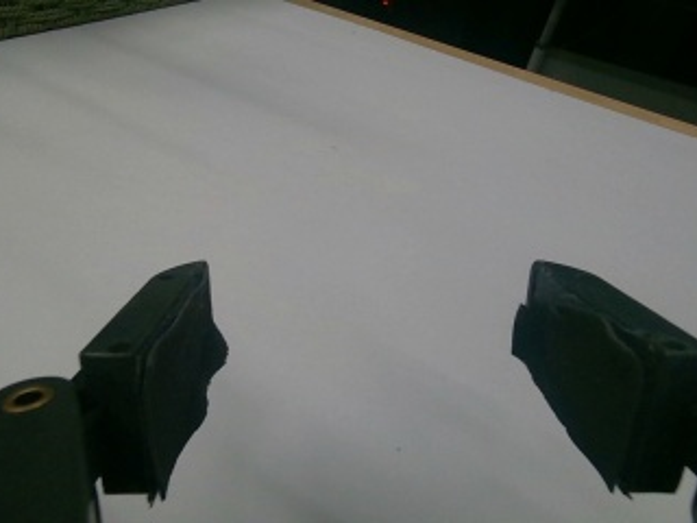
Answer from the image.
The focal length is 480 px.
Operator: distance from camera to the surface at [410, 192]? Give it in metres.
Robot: 0.261
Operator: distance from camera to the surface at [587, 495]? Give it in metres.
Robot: 0.149
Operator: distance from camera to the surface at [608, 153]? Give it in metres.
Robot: 0.340
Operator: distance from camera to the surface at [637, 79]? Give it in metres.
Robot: 1.420
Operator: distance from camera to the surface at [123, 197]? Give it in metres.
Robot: 0.218
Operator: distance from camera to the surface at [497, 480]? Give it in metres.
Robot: 0.147
